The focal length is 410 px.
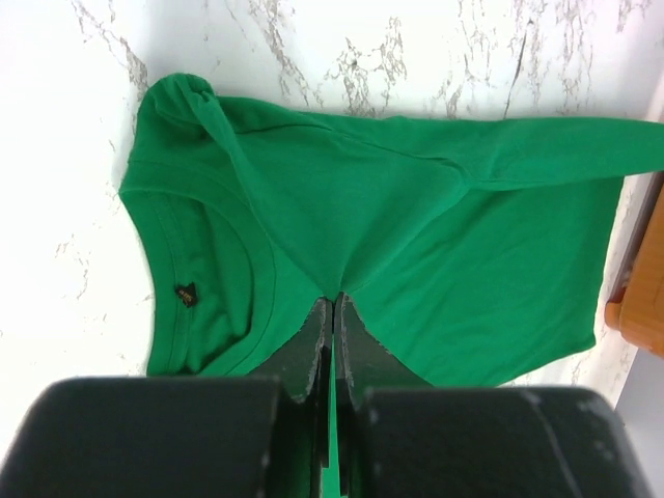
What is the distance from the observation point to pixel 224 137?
255 mm

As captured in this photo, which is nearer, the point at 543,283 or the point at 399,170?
the point at 399,170

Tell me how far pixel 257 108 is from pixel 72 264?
0.159m

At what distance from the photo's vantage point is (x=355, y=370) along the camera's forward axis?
0.261 ft

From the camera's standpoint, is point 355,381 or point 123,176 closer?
point 355,381

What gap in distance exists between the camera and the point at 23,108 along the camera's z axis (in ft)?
0.742

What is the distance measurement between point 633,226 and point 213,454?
73.3 centimetres

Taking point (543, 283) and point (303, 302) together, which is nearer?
point (303, 302)

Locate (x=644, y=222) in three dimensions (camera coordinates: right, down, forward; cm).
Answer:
(46.1, -4.3, 60.4)

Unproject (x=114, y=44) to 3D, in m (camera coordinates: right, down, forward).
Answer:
(-0.132, -0.123, 0.238)

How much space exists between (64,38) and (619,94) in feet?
1.882

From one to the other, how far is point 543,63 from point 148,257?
1.373ft

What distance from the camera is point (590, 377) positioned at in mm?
681

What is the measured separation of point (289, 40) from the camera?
0.287m

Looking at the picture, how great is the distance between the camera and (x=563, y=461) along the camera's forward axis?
3.0 centimetres

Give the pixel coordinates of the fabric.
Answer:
(415, 229)

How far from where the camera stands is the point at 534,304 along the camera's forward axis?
20.83 inches

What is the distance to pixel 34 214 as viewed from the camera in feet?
0.796
